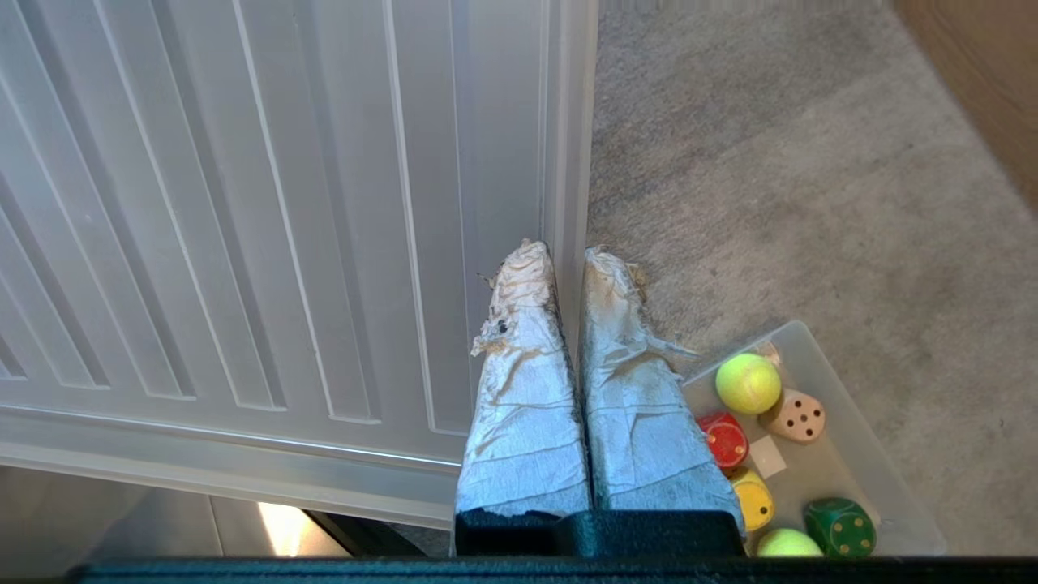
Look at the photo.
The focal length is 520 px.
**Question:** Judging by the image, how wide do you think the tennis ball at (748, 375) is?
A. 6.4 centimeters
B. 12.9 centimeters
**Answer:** A.

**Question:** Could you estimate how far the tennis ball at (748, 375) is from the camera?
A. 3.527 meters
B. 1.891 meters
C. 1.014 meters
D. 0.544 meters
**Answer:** D.

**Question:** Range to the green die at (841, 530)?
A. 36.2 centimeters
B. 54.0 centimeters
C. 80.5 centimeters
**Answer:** B.

